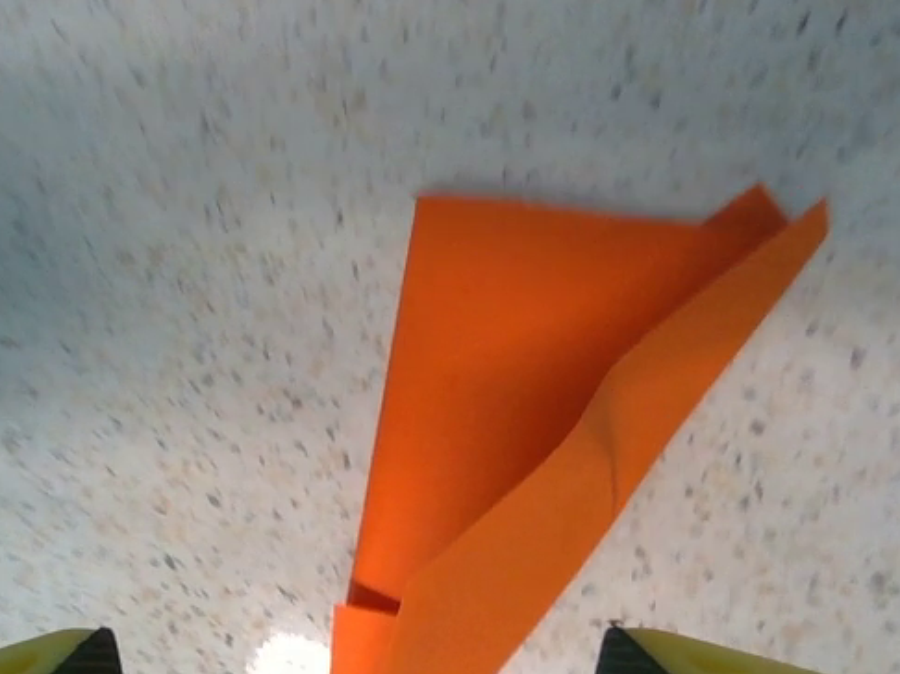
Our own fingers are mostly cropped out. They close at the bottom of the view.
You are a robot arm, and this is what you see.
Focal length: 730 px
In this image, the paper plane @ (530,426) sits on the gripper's right.
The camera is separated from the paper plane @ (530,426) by 0.173 m.
